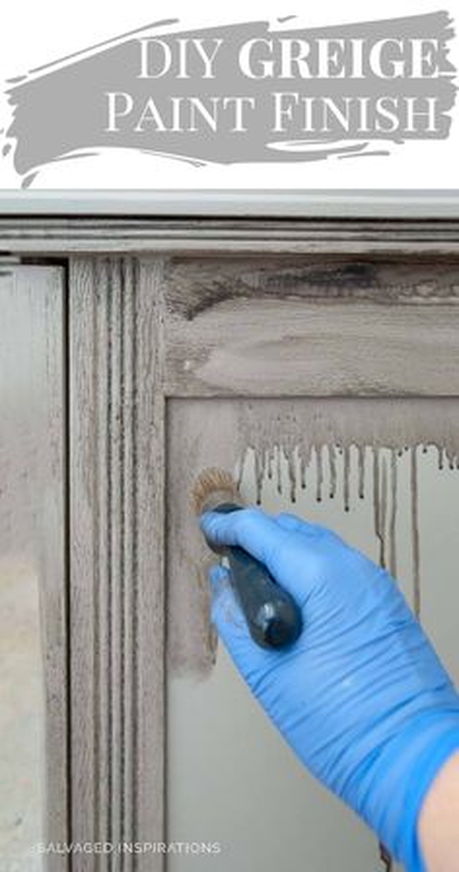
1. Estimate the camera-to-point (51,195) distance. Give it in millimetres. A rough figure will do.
848
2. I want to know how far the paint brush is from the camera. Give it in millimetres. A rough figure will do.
802
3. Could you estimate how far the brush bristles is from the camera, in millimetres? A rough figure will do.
911
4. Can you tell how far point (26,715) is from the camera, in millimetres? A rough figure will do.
925
